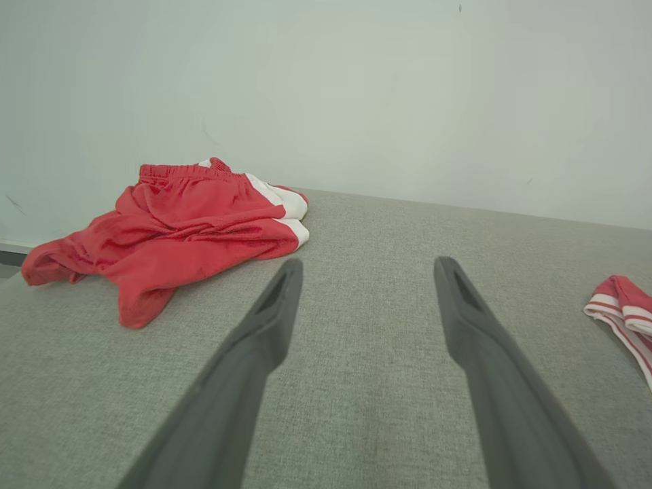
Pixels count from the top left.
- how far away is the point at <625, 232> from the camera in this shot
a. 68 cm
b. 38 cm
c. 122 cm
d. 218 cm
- b
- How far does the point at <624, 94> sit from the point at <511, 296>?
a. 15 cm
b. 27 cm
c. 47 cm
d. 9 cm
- c
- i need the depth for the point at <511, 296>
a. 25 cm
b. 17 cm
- a
